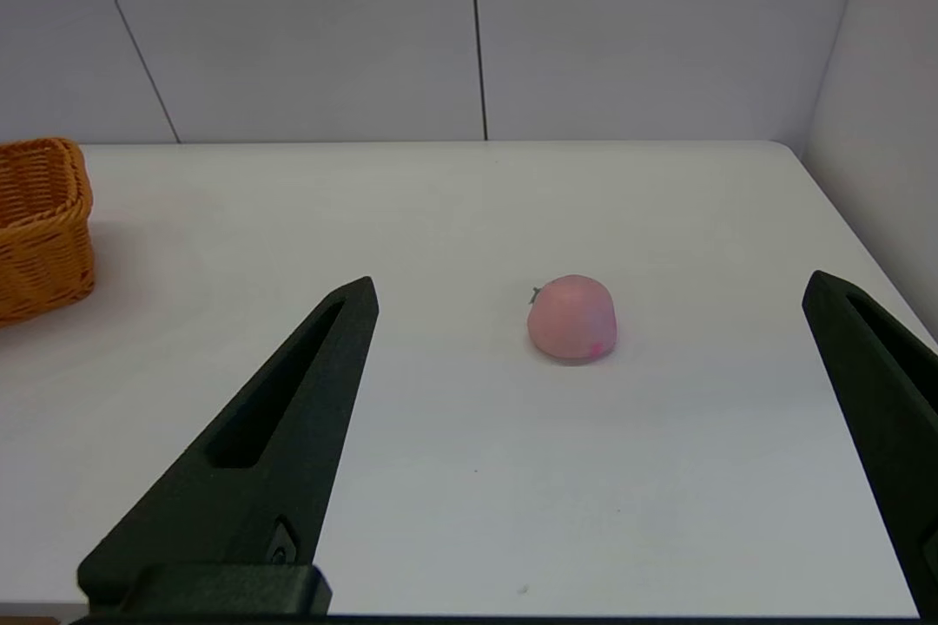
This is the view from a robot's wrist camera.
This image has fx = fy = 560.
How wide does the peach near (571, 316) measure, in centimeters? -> 6.3 cm
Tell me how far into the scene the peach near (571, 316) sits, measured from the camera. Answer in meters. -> 0.380 m
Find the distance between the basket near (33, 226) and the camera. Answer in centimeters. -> 41.9 cm
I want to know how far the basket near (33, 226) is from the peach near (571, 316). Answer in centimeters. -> 41.0 cm
